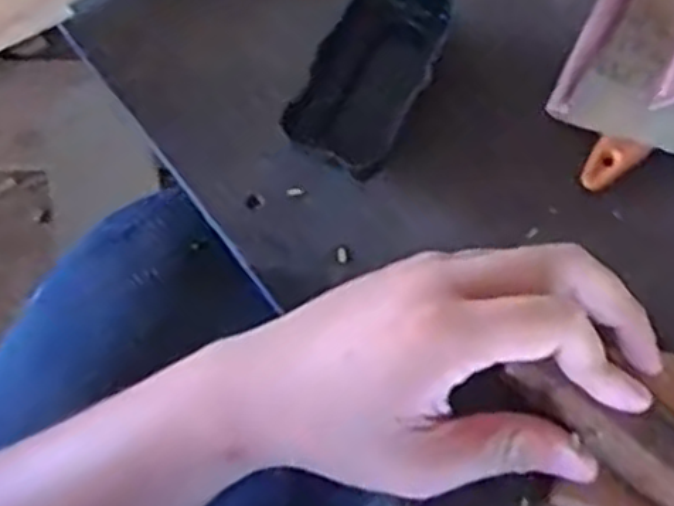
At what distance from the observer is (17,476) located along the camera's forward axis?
0.395m

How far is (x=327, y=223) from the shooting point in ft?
1.384

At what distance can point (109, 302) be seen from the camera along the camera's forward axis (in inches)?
21.15

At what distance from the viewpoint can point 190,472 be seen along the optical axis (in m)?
0.362

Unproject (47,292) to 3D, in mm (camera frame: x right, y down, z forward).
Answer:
(-161, 20, 562)

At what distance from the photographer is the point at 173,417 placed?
14.47 inches

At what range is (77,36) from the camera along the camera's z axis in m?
0.478

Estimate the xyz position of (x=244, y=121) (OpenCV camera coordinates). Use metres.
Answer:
(-0.043, -0.064, 0.448)

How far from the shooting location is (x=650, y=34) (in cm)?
42.7

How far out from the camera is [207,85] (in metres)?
0.465

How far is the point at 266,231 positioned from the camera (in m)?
0.430

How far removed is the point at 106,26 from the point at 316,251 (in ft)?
0.561

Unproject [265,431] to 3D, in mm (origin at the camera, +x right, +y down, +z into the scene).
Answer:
(-23, 62, 345)

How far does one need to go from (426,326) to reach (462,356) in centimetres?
1.6
